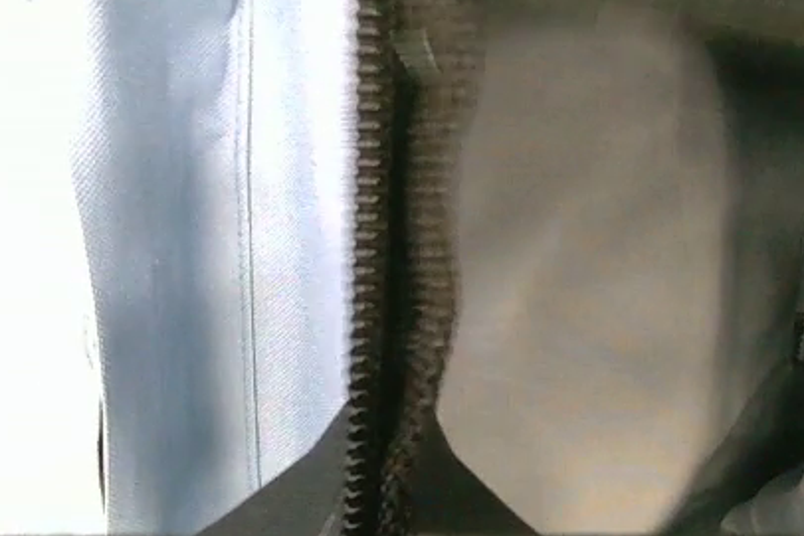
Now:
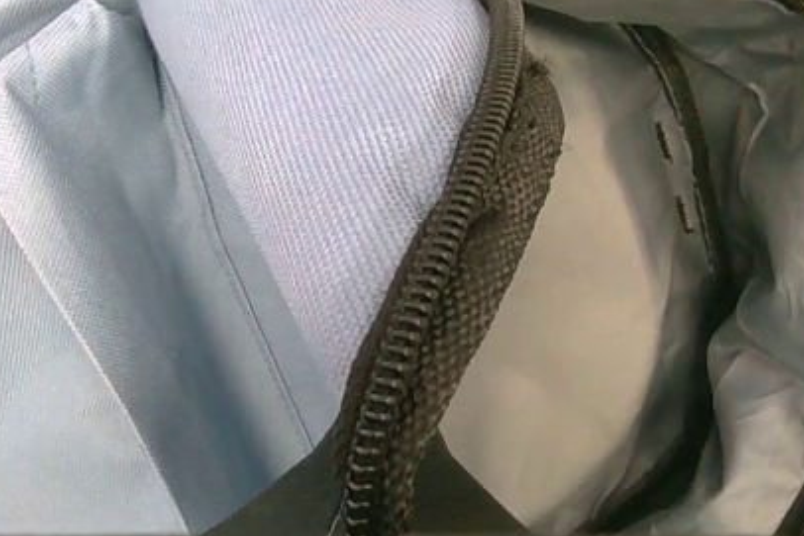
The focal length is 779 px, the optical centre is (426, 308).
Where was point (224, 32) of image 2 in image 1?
out of view
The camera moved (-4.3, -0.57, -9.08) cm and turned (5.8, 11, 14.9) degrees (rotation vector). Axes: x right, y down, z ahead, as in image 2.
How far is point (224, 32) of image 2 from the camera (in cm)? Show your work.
Match in image 1: out of view, so can't triangulate
Depth: about 16.9 cm
